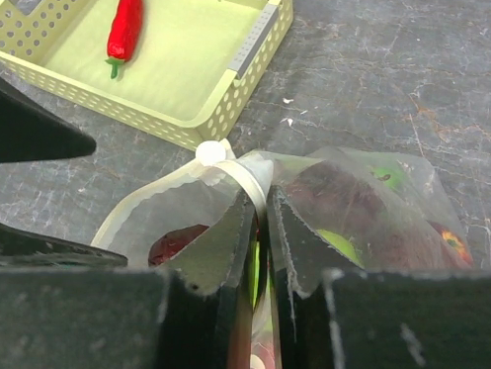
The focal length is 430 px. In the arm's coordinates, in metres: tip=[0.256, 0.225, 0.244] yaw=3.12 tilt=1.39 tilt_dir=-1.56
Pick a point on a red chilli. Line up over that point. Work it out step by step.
Red chilli: at (126, 27)
Spot straight below the gripper: (305, 299)
Error right in the image ~ -0.189 m
Error up in the image ~ 0.295 m
Image right, in the arm's axes = (cos(yaw), sin(yaw)) = (cos(3.12), sin(3.12)) = (-1.000, 0.022)
Image up, in the arm's axes = (-sin(yaw), cos(yaw)) = (-0.022, -1.000)
Move = error right * image right + error up * image up = -0.189 * (-1.000, 0.022) + 0.295 * (-0.022, -1.000) = (0.183, -0.299) m
New position = tip + move = (0.256, 0.225) + (0.183, -0.299) = (0.439, -0.074) m
Length of the move = sqrt(0.183**2 + (-0.299)**2) = 0.351 m
Lined up before moving (within 0.02 m)? 0.351 >= 0.02, so no
